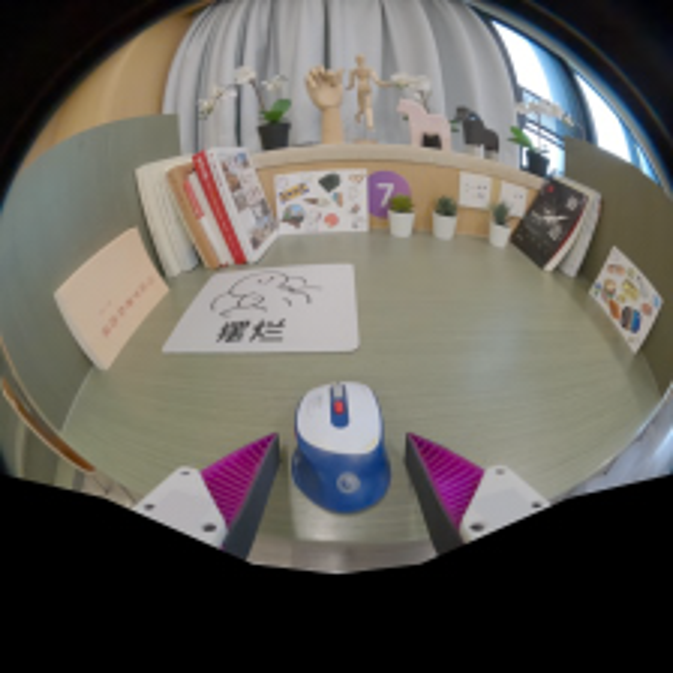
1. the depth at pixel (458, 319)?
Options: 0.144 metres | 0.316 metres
0.316 metres
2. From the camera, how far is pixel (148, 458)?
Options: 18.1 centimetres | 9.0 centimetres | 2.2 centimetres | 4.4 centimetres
18.1 centimetres
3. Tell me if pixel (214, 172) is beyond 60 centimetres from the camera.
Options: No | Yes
No
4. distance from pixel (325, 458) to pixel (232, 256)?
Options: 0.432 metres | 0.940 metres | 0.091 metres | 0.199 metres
0.432 metres
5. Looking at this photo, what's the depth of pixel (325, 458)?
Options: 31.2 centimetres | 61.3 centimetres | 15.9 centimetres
15.9 centimetres
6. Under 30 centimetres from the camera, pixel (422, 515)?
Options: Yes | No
Yes
